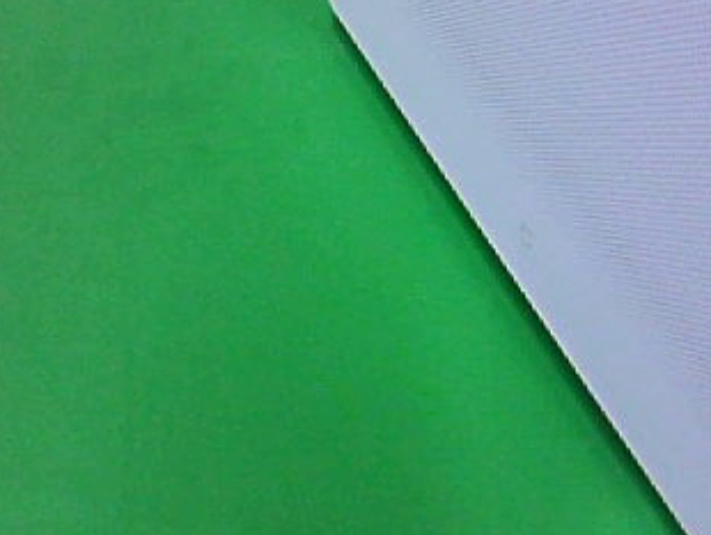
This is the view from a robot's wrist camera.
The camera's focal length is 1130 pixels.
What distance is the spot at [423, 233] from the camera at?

46.5 centimeters

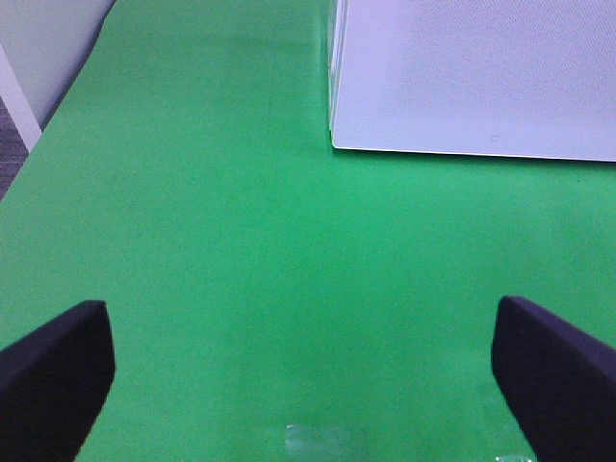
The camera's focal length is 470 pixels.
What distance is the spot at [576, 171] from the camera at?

51.4 centimeters

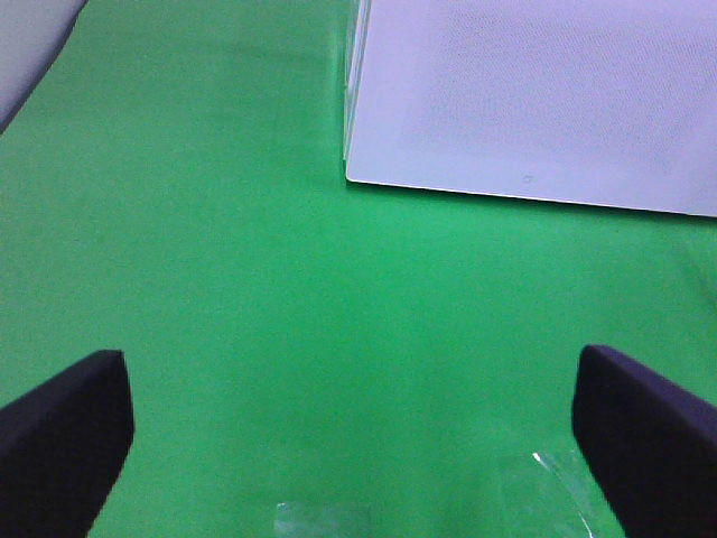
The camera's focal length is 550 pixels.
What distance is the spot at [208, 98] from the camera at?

61.3 centimeters

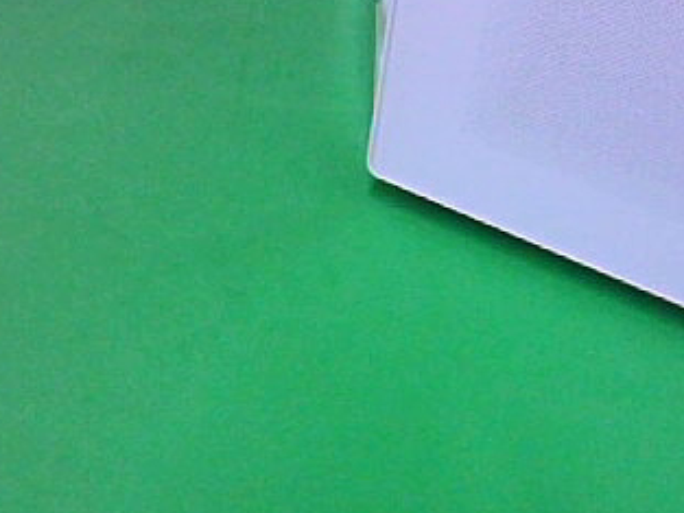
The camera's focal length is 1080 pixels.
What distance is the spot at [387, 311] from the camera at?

48.7 centimeters

